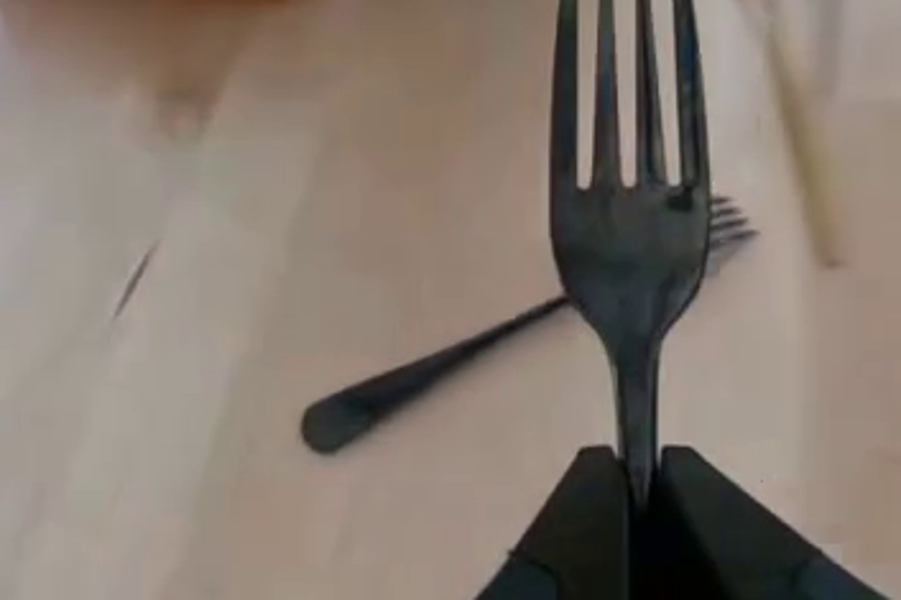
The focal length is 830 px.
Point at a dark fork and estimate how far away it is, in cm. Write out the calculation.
Position in the image: (626, 228)
Edges: (551, 217), (709, 211)
Size in the image = √((709 − 551)² + (217 − 211)²) = 158 px
Physical size ≈ 2.2 cm
Depth = focal length × physical size ÷ size in the image = 830 × 2.2 ÷ 158 = 11.6 cm
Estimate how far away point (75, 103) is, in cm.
34.3
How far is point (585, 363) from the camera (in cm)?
28.3
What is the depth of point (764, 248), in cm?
30.3
